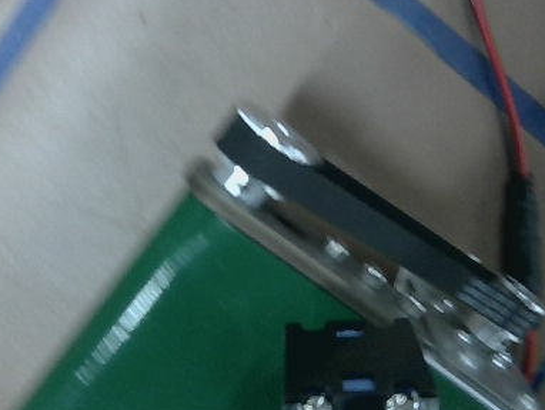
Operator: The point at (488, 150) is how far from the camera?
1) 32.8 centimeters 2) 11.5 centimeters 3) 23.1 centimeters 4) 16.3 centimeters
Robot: 3
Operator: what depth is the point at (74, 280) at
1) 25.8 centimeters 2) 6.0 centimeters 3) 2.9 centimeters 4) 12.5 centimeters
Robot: 1
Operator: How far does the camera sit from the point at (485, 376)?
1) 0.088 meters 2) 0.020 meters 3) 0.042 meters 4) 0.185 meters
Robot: 4
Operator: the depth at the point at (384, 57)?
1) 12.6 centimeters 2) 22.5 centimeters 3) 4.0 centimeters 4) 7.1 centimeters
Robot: 2
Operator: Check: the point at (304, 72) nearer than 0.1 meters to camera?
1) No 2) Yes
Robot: 1
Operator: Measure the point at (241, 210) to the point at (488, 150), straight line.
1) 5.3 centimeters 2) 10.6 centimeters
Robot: 2
